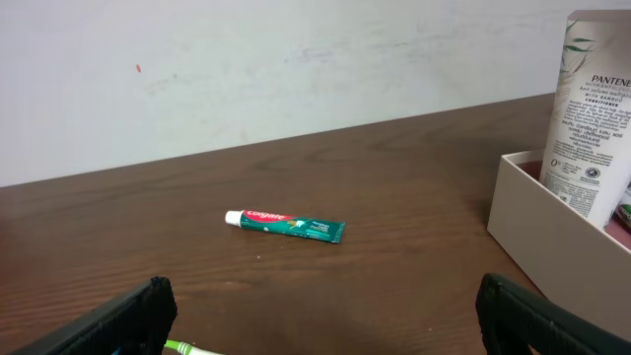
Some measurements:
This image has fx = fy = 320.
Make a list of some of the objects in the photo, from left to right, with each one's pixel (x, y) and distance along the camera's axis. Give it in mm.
green toothpaste tube: [304, 227], 368 mm
white box: [583, 268], 219 mm

